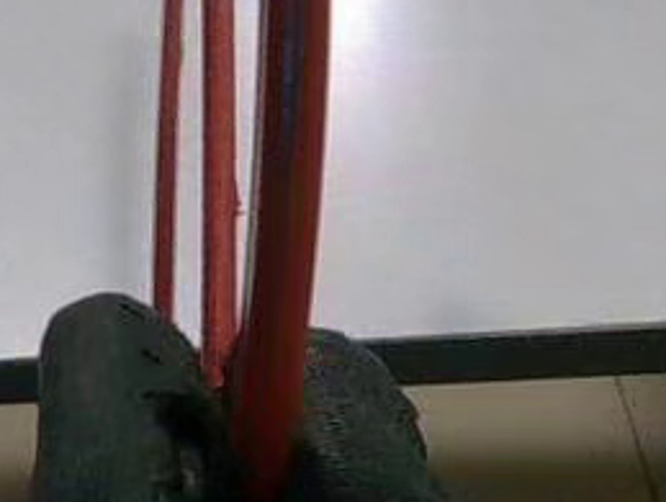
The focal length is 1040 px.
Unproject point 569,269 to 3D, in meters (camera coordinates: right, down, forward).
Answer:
(0.053, 0.004, 0.253)

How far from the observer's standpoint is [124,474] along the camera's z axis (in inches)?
2.53

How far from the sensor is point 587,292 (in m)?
0.245

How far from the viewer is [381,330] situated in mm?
240

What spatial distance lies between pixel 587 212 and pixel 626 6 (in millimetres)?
109

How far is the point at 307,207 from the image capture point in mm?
66

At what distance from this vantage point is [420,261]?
259 millimetres

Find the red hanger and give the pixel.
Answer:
(276,104)

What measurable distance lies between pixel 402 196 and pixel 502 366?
0.060 meters

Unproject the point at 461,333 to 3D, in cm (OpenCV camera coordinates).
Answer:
(2.8, 1.8, 23.8)

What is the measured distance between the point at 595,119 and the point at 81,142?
0.147 meters

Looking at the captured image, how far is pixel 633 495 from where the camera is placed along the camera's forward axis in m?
1.052

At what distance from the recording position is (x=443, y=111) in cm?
30.9

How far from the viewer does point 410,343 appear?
0.239 meters
